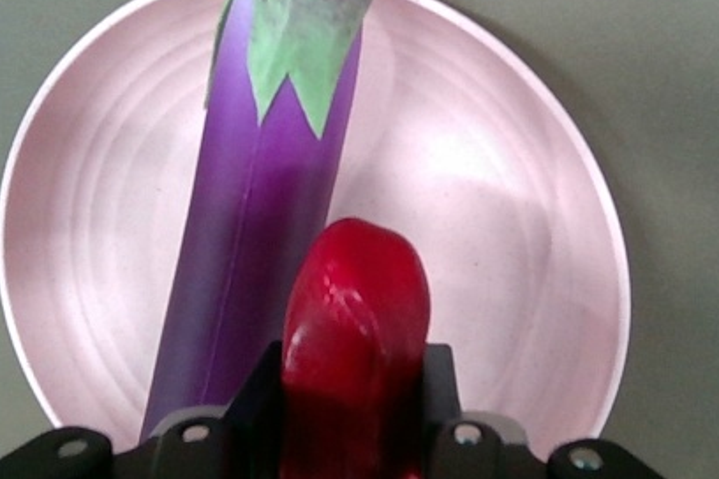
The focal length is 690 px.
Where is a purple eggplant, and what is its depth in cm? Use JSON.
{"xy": [289, 36], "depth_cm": 15.5}
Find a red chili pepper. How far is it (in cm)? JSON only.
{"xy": [355, 328], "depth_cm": 13.1}
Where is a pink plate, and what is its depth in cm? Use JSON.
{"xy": [466, 159], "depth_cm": 20.7}
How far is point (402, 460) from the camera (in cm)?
13.9
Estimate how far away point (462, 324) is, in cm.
21.9
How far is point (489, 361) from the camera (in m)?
0.218
